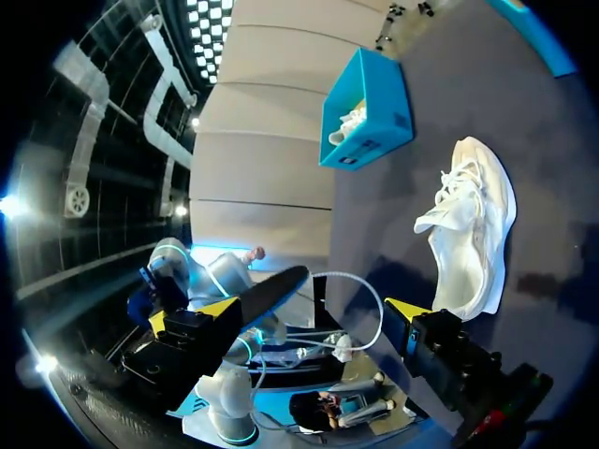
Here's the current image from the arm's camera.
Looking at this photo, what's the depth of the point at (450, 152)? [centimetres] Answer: 30.3 centimetres
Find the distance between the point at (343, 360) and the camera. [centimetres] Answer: 201.9 centimetres
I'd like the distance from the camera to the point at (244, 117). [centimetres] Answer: 163.1 centimetres
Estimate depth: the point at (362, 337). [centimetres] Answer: 59.2 centimetres
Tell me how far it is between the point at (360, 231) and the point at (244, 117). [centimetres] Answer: 168.5 centimetres
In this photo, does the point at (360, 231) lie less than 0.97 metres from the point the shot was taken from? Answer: yes
